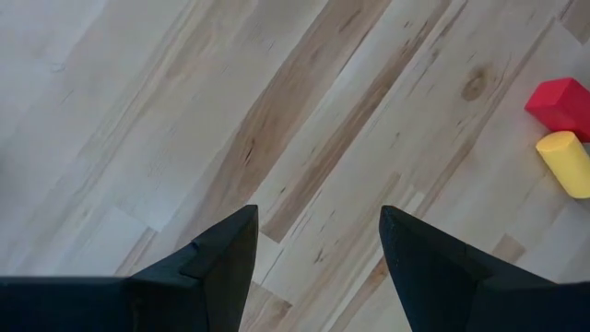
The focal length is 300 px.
**To slide the red cube at (560, 104) to the horizontal centre of the photo, which way should it move, right or left?**
left

**If the picture were flipped upside down, would the red cube at (560, 104) be below the yellow cylinder at (567, 161)?**
yes

